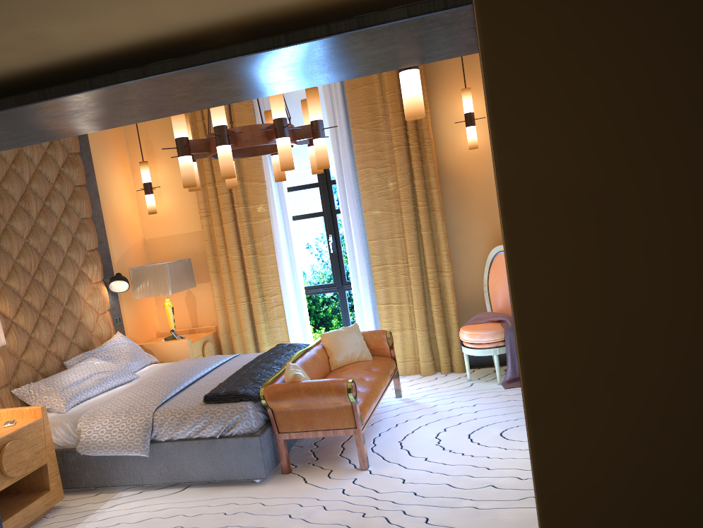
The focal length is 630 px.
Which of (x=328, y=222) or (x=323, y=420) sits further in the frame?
(x=328, y=222)

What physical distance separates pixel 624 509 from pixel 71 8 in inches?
64.2

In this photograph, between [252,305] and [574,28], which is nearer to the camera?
[574,28]

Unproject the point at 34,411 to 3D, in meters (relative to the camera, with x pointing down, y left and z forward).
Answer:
(0.95, 2.05, 4.02)

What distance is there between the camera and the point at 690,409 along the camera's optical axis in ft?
3.70

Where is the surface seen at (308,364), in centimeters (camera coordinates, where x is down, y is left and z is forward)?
(76, 33, 473)

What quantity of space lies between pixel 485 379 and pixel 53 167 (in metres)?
4.13

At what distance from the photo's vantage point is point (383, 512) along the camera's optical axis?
335 cm

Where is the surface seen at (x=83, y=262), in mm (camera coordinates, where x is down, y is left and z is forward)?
(-12, 2384, 5574)

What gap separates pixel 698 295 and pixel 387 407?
421cm

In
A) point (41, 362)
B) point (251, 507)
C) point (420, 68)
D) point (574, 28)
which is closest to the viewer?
point (574, 28)

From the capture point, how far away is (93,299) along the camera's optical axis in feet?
18.4

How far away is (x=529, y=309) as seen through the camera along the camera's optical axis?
1.17m

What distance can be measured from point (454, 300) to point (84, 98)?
430 centimetres

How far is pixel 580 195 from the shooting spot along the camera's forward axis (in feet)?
3.71

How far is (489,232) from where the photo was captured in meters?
5.87

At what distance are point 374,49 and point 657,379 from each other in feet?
4.26

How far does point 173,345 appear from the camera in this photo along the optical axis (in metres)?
5.96

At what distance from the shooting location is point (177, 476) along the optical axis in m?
4.07

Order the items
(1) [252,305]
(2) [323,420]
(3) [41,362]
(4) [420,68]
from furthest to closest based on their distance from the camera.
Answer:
(1) [252,305]
(4) [420,68]
(3) [41,362]
(2) [323,420]

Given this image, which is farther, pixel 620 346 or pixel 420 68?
pixel 420 68

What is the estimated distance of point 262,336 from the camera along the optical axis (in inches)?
246

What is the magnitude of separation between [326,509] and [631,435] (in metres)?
2.65
